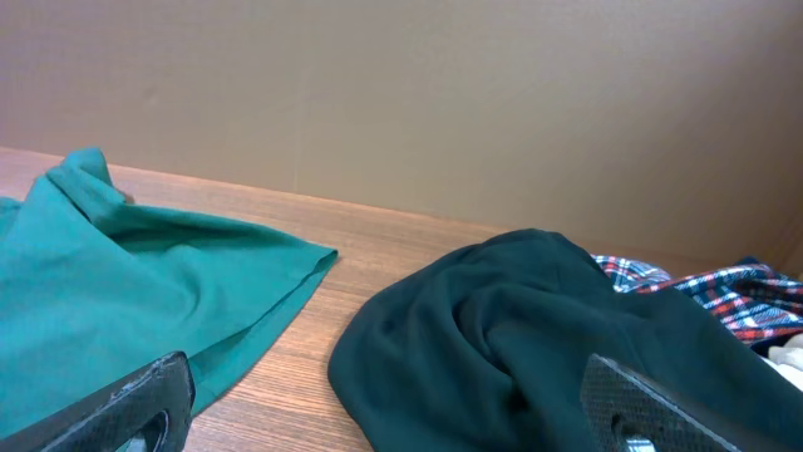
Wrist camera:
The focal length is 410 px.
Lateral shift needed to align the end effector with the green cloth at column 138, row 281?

Seen from the wrist camera, the green cloth at column 138, row 281 is offset from the fingertips by 0.240 meters to the left.

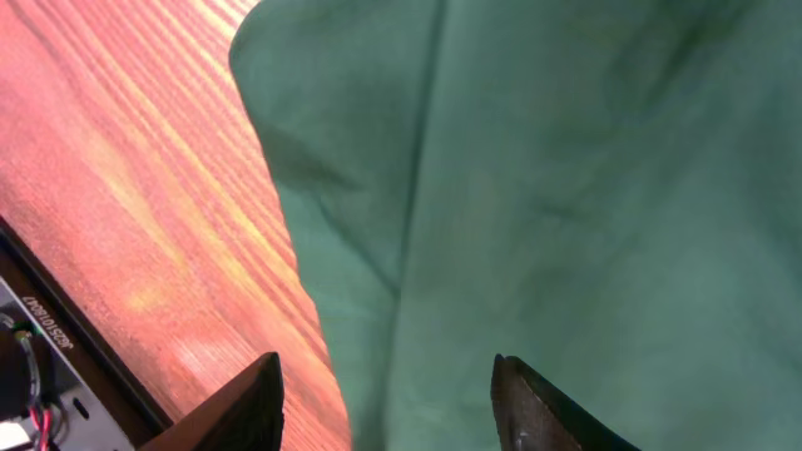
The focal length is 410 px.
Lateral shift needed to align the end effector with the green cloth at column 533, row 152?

Seen from the wrist camera, the green cloth at column 533, row 152 is offset from the fingertips by 0.056 meters to the right.

